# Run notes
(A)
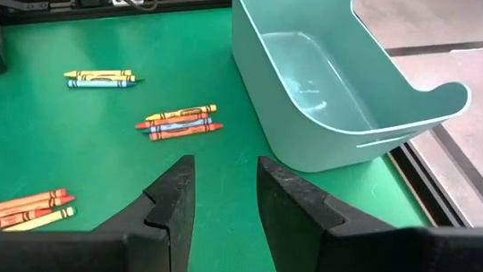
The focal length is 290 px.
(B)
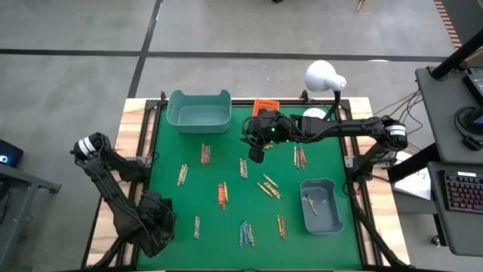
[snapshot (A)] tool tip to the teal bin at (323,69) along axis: 350 millimeters.
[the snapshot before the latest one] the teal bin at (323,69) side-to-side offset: Right 173 millimeters.
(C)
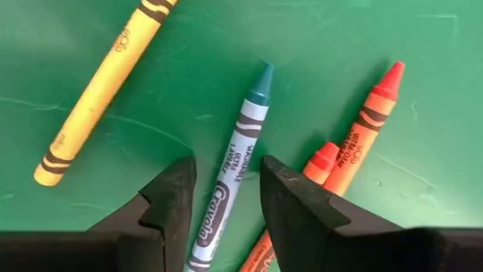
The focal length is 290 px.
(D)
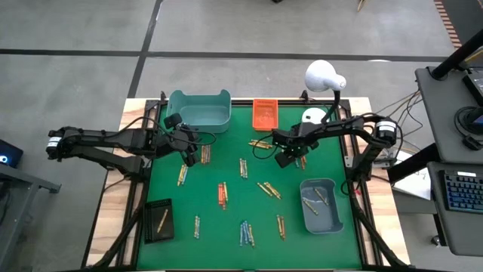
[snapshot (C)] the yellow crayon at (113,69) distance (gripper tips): 55 millimeters.
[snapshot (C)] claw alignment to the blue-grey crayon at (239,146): Right 2 millimeters and up 11 millimeters.
